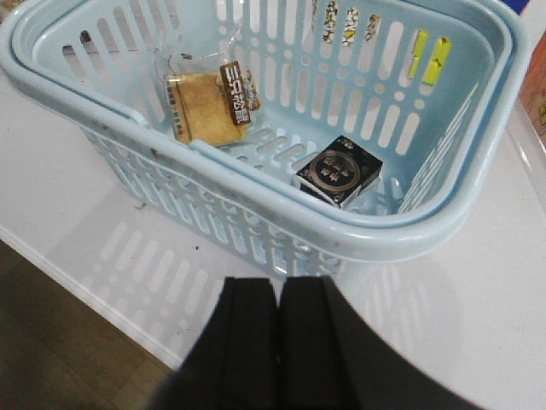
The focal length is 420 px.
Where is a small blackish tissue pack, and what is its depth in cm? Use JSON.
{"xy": [339, 172], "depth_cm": 40.2}
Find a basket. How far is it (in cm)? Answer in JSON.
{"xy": [257, 184], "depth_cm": 21.3}
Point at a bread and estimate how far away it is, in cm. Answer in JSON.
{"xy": [207, 101], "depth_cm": 41.1}
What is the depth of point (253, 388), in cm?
7.1
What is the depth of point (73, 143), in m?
0.47
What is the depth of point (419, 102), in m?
0.37
